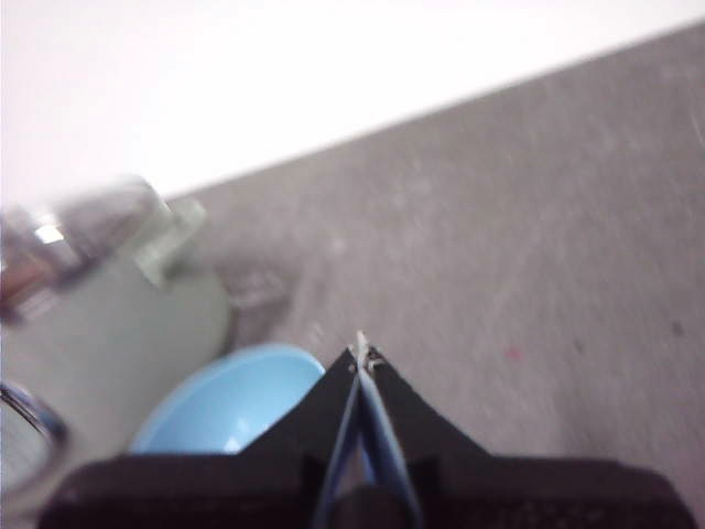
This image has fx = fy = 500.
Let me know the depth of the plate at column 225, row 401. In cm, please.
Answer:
around 31.1cm
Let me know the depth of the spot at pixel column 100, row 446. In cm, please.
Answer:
around 31.4cm
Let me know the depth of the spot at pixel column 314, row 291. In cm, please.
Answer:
around 45.5cm
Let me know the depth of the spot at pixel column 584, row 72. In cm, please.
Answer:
around 66.3cm
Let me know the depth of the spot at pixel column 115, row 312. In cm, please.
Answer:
around 31.2cm
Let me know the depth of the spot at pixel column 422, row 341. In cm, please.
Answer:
around 34.7cm
